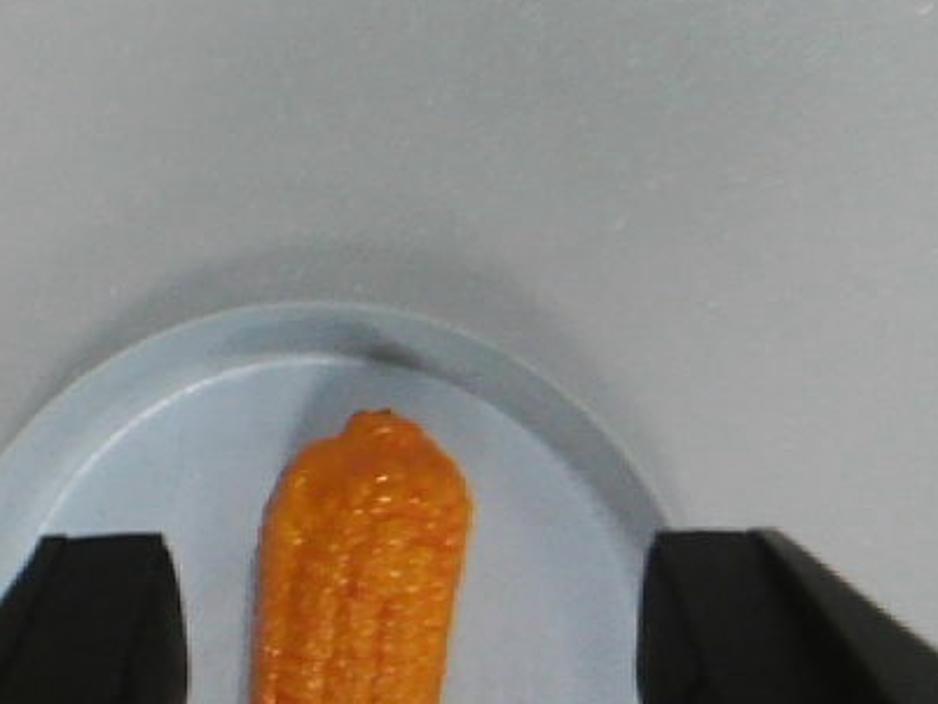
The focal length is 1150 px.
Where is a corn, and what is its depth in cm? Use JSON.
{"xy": [368, 515], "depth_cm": 23.4}
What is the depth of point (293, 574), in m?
0.237
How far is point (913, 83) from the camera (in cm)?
27.1
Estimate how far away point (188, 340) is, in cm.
28.0
